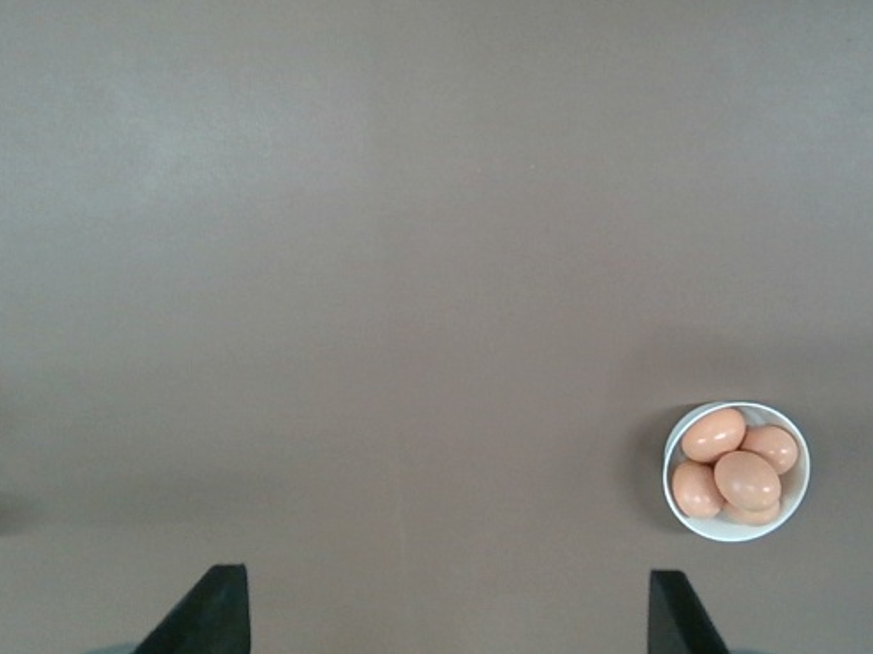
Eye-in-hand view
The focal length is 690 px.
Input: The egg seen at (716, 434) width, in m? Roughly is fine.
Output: About 0.03 m, judging by the image.
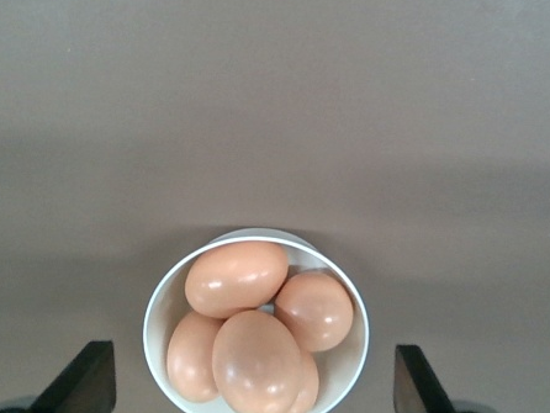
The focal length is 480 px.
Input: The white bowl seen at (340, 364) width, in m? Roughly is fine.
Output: About 0.11 m, judging by the image.
